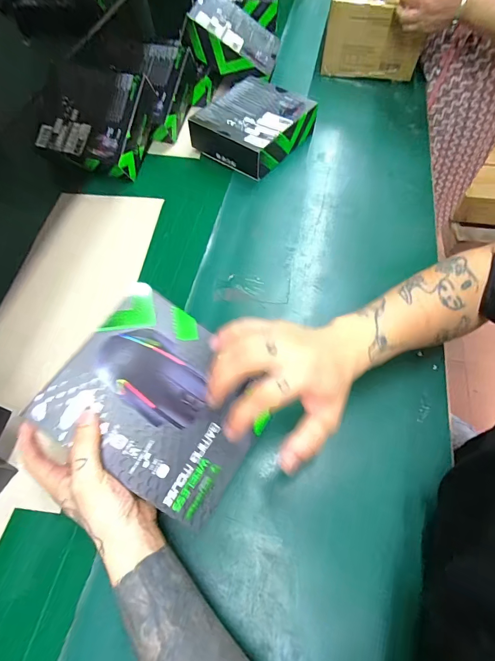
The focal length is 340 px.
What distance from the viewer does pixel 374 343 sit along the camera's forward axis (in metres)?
0.31

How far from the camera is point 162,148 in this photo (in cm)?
67.8

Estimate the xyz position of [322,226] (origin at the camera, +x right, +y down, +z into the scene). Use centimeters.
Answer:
(12.2, -16.8, 54.5)

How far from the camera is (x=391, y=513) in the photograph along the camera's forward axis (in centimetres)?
34.7

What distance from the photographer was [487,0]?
559 millimetres

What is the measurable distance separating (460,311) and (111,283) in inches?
19.77

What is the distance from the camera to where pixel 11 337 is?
0.51m

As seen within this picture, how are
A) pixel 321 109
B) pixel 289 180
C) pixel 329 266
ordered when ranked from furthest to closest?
pixel 321 109 > pixel 289 180 > pixel 329 266

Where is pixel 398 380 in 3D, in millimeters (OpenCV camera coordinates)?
(185, 61, 413)

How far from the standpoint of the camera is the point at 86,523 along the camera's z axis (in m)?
0.27

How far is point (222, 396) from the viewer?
0.27 metres

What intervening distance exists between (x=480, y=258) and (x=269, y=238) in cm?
28.4

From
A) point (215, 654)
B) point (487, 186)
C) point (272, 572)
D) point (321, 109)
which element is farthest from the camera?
point (487, 186)

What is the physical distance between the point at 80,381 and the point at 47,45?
1048mm

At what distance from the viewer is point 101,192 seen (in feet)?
2.14

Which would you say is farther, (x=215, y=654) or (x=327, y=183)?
(x=327, y=183)

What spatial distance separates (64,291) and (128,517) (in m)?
0.40

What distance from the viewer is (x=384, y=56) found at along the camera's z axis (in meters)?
0.73

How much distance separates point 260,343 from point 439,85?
2.739 feet

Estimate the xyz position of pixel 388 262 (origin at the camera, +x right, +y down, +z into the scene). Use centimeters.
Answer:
(21.6, -10.4, 51.5)

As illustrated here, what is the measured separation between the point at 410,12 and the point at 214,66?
376mm

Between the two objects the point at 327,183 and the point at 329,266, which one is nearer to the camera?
the point at 329,266
